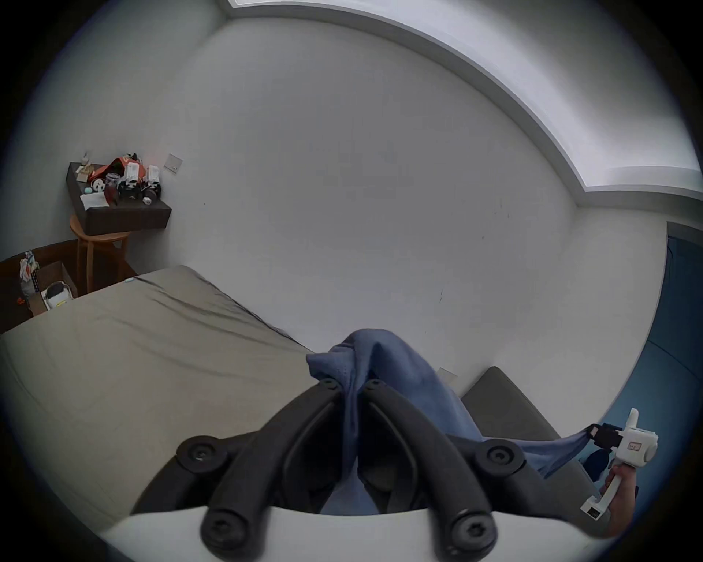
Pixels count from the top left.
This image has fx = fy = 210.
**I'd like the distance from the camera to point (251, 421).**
Depth: 20.8 in.

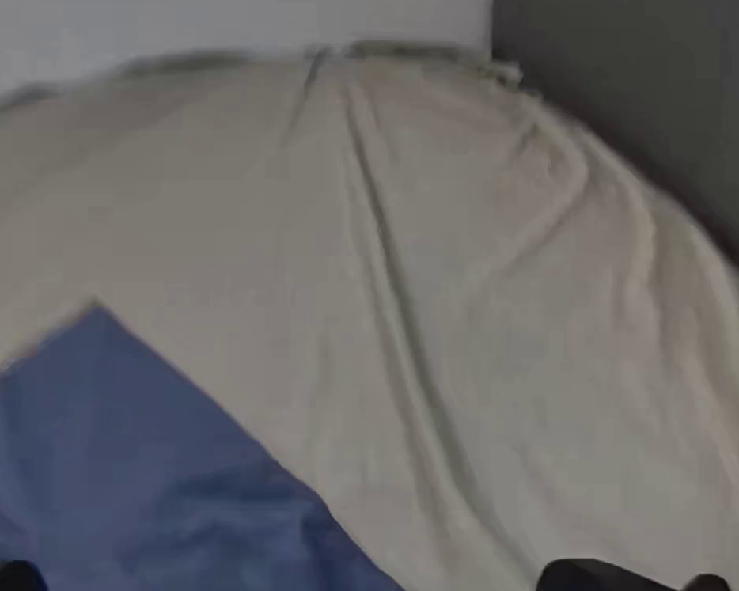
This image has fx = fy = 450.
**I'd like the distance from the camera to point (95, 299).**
Depth: 13.0 in.

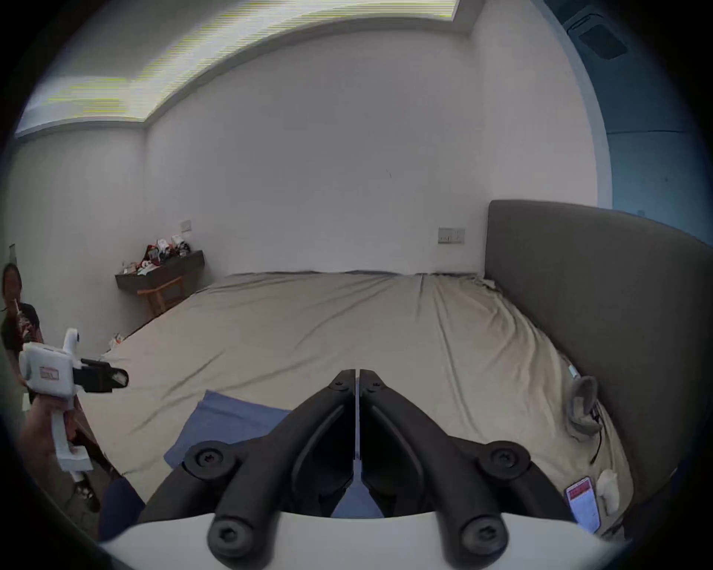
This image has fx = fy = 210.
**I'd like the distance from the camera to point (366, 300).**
Depth: 39.9 in.

